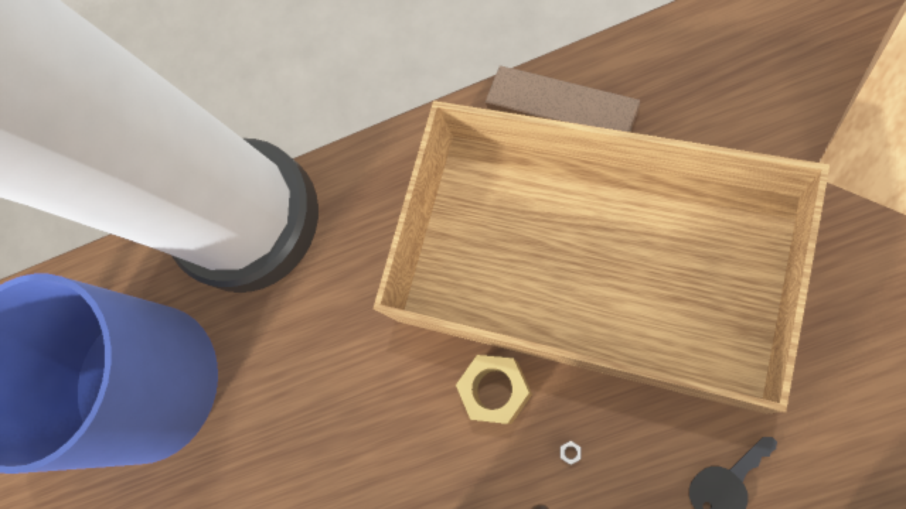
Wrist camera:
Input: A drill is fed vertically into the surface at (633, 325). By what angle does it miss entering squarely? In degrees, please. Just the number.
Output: 0
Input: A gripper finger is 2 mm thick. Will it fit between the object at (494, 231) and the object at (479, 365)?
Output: yes
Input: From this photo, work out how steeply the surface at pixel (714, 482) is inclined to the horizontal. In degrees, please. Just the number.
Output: 0
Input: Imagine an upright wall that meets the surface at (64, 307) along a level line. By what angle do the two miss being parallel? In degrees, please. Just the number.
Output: 0
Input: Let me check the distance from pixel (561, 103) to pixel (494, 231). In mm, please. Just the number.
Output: 79
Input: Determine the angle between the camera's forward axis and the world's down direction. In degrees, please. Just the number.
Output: 18
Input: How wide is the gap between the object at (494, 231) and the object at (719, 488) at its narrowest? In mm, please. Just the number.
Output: 11
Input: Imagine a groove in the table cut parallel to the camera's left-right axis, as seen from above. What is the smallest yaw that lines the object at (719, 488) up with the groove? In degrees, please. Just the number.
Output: 43
